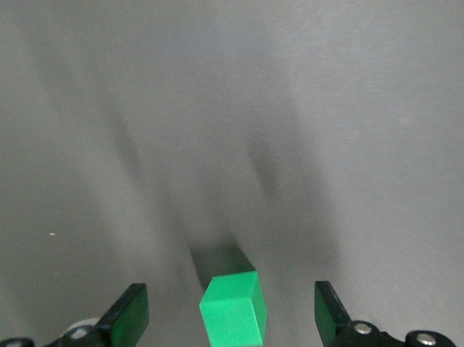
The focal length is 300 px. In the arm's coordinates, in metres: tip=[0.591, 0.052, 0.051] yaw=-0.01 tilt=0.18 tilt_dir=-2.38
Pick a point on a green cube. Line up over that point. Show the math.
Green cube: at (232, 307)
Going straight down, the gripper lands at: (246, 259)
Offset right in the picture ≈ -0.005 m
Offset up in the picture ≈ -0.016 m
Picture right, in the arm's axes = (cos(yaw), sin(yaw)) = (cos(-0.01), sin(-0.01)) = (1.000, -0.010)
Picture up, in the arm's axes = (-sin(yaw), cos(yaw)) = (0.010, 1.000)
Move = offset right · picture right + offset up · picture up = -0.005 · (1.000, -0.010) + (-0.016) · (0.010, 1.000) = (-0.005, -0.016) m
Goal = tip + move = (0.591, 0.052) + (-0.005, -0.016) = (0.586, 0.036) m
Length of the move = √((-0.005)² + (-0.016)²) = 0.017 m
Lined up before moving (within 0.02 m)? 0.017 < 0.02, so yes
